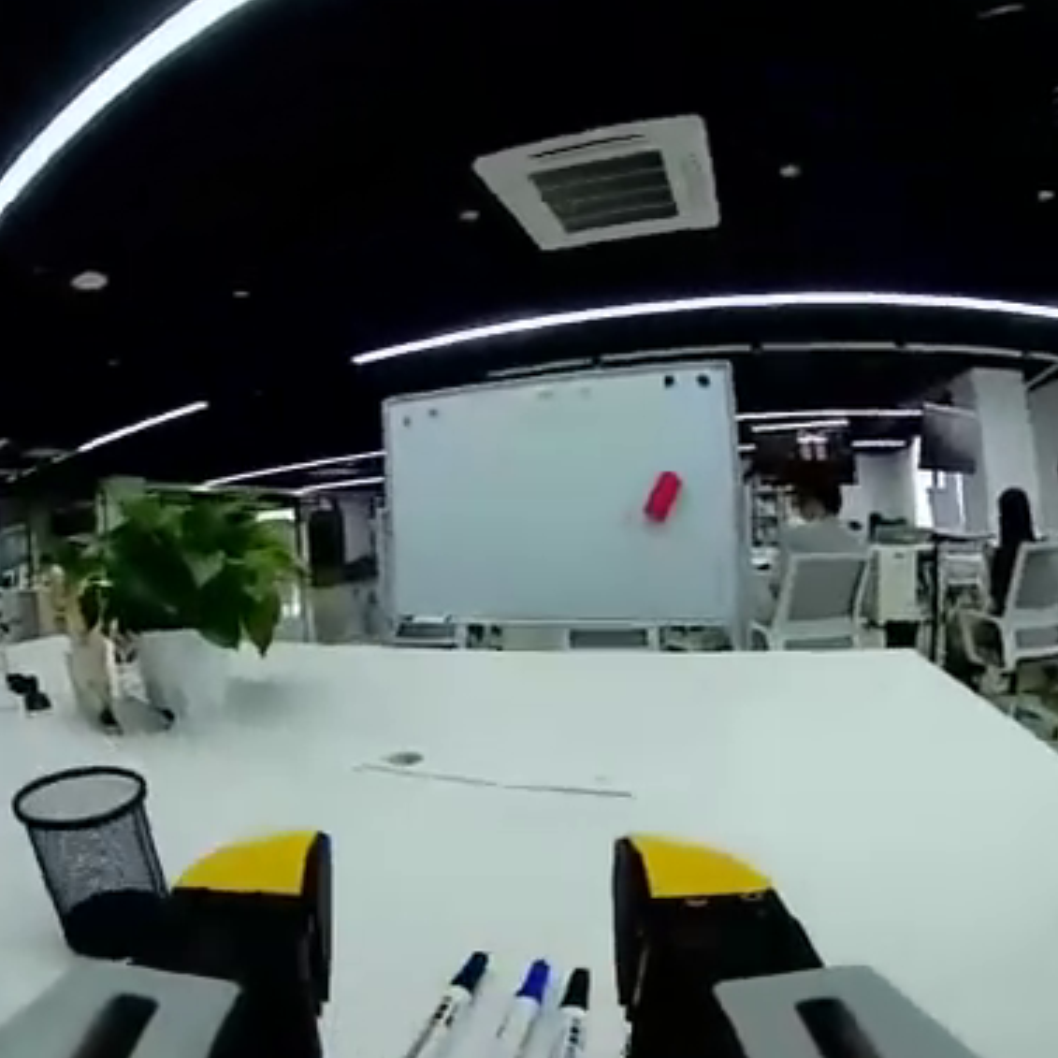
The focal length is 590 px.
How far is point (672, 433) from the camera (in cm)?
132.6
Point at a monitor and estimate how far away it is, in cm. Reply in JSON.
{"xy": [941, 447], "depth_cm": 270.0}
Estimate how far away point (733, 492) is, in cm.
127.2
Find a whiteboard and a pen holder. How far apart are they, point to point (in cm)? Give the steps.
Whiteboard: pixel (523, 478), depth ≈ 148.0 cm
Pen holder: pixel (85, 820), depth ≈ 25.4 cm
Difference in the image plane ≈ 52.9 cm
Depth difference = 148.0 − 25.4 = 122.6 cm
Distance = √(difference in the image plane² + depth difference²) = √(52.9² + 122.6²) = 133.5 cm
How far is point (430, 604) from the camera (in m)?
1.590
